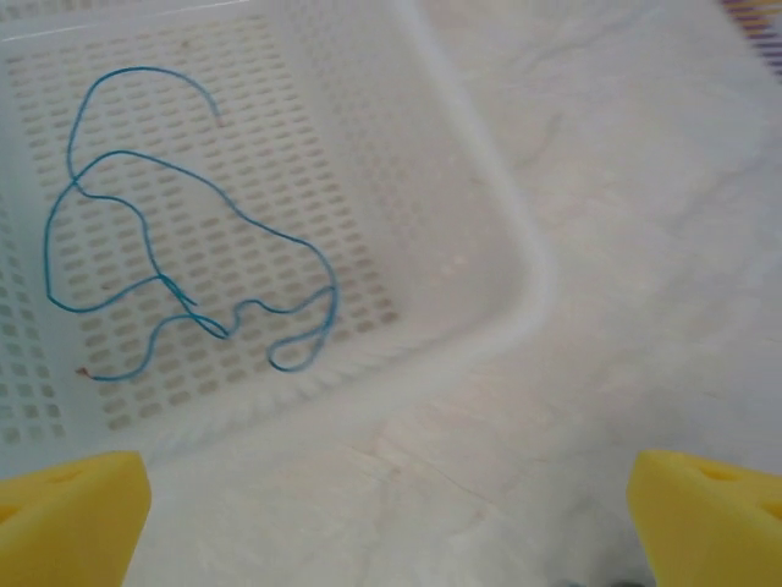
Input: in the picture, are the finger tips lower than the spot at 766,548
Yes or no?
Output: No.
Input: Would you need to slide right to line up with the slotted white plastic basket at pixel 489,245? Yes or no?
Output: Yes.
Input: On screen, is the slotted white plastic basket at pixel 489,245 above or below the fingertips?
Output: The slotted white plastic basket at pixel 489,245 appears above the fingertips in the picture.
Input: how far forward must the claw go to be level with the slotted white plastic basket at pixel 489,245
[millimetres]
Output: 147 mm ahead.
